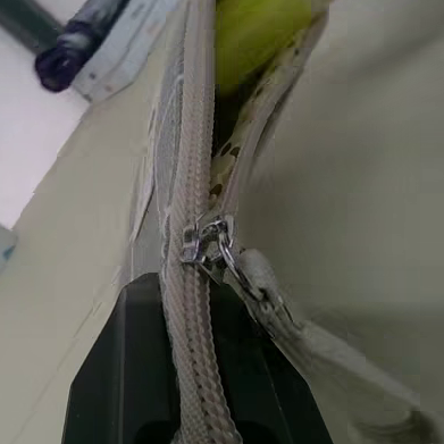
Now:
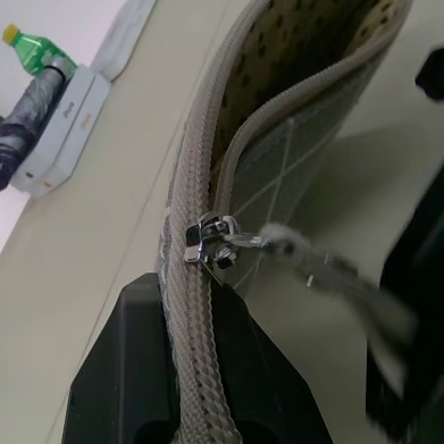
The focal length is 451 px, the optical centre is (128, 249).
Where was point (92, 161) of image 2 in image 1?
[157, 64]
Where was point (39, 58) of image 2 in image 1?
out of view
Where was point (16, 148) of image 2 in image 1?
[81, 46]
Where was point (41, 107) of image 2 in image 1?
[110, 7]
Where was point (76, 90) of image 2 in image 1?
out of view
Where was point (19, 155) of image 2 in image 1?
[84, 54]
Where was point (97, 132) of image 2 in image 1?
[164, 36]
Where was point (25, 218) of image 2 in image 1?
[83, 123]
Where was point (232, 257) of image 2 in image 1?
on the gripper
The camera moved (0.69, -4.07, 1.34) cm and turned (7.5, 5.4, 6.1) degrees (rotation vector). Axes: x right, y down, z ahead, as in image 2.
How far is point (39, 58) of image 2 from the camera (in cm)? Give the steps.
Match in image 1: out of view, so can't triangulate
Estimated depth ≈ 66.0 cm
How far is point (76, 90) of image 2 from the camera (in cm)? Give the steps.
Match in image 1: out of view, so can't triangulate
Estimated depth ≈ 59.9 cm
